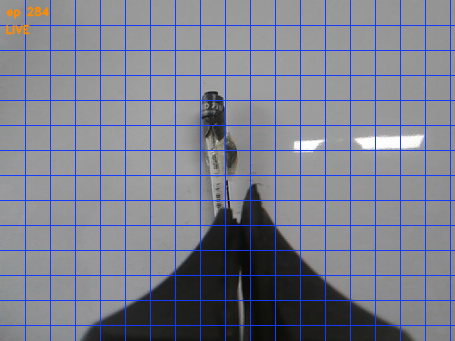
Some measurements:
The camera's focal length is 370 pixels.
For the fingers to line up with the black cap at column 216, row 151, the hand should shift 2.1 cm to the left.
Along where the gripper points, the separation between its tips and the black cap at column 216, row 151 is 20.9 cm.
